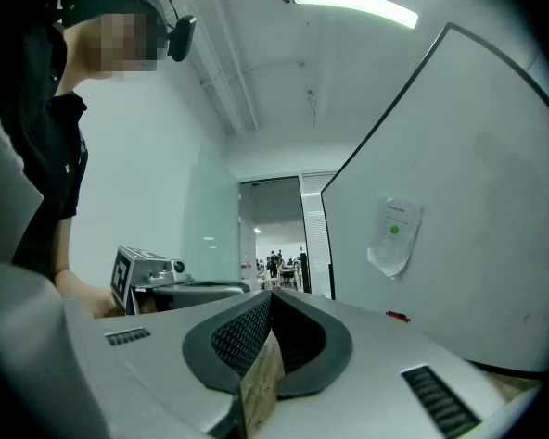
1. Can you measure pixel (225,130) to pixel (247,158), in m? Digits only.
0.80
2. What's the depth of pixel (332,156) in this frame, in m? Digits only.
1.93
3. Compare the depth of pixel (207,264) and pixel (247,158); which is closer to the camera?
pixel (207,264)
4. How far away does pixel (222,231) sit from the point where this was shot, in m? Digits only.
1.49
5. Let me know whether pixel (159,169) is farther from the camera than 0.5 metres. Yes or no?
yes
6. Given pixel (225,130) and pixel (310,217), return the one closer to the camera.
pixel (310,217)
